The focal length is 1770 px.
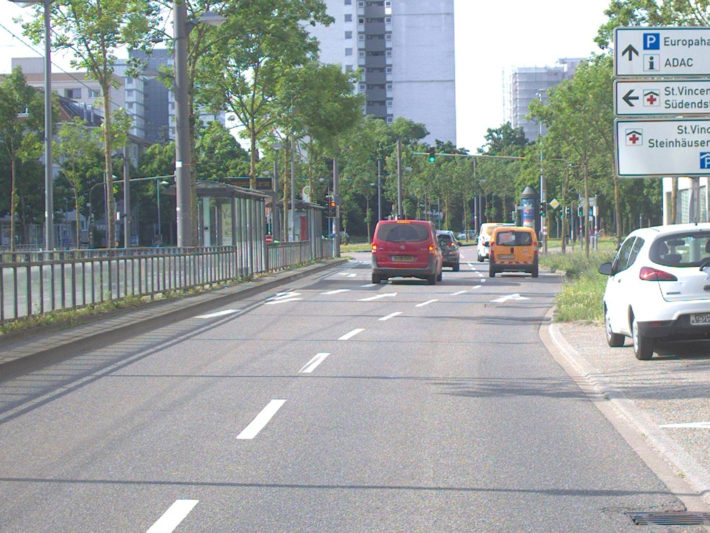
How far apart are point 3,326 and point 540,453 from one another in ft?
32.7

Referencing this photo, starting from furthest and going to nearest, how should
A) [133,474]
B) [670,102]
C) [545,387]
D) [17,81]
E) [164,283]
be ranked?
[17,81]
[164,283]
[670,102]
[545,387]
[133,474]

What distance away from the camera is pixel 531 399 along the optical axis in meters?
16.2

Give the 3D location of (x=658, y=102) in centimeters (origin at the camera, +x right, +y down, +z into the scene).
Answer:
(515, -277, 2995)

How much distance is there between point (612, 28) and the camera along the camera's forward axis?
32.0 m

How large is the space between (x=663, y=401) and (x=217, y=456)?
17.3 feet

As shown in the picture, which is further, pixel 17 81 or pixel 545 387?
pixel 17 81

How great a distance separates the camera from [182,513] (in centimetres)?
969

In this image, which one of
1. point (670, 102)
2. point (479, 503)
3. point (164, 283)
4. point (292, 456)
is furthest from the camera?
point (164, 283)

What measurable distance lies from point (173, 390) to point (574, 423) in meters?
4.25

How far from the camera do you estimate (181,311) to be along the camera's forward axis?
97.3 feet

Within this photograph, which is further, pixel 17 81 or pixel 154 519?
pixel 17 81

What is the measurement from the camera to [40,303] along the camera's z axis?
2270cm

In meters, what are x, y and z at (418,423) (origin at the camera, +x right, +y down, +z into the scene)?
(0.50, 1.25, 14.15)

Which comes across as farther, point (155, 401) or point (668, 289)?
point (668, 289)

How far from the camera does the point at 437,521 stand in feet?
31.5

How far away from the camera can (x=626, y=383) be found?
17.6 m

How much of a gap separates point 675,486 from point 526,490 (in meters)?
1.00

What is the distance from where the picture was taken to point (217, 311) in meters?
31.7

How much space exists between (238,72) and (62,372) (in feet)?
138

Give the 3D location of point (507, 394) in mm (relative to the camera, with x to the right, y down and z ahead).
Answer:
(1440, 1196, 16671)

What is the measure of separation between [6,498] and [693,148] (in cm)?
2156

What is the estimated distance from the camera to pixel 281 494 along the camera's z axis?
10.6 metres
